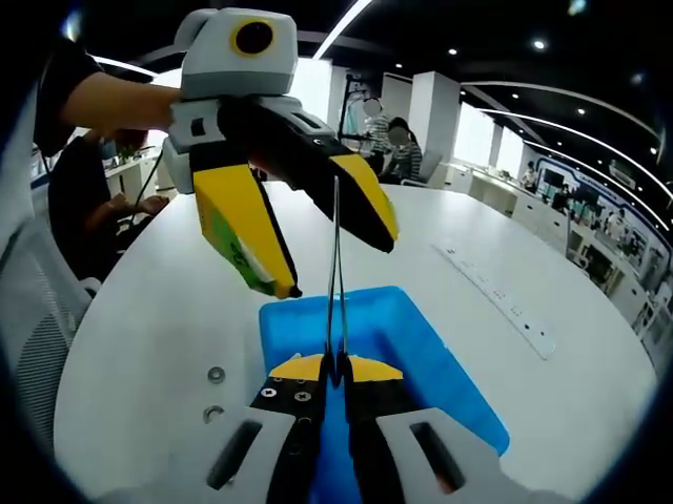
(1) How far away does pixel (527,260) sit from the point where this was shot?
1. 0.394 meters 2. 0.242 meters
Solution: 1
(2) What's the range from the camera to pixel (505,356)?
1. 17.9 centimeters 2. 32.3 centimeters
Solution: 1
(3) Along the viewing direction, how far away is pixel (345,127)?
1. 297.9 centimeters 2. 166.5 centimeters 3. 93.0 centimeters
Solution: 2
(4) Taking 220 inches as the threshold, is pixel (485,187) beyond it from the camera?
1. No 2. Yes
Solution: 1
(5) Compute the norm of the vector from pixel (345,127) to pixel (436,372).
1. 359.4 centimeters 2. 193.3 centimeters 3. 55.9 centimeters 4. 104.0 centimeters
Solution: 2
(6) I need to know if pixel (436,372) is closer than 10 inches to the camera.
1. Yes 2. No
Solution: 1
